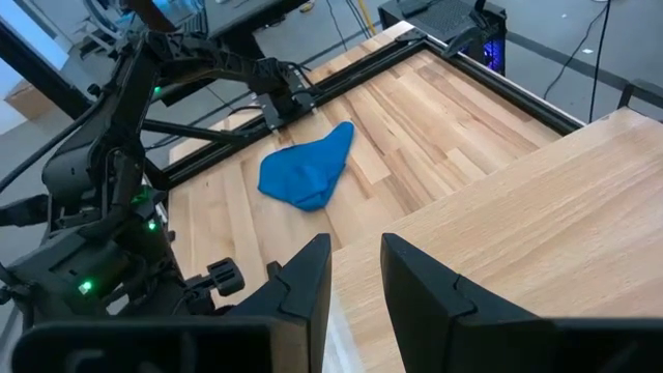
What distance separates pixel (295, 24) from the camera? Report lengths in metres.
3.301
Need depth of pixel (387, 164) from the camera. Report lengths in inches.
24.7
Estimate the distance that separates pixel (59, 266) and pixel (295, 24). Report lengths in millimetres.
3477
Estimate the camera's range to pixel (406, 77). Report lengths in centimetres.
78.3
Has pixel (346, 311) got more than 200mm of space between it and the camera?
yes
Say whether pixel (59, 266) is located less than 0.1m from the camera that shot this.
no
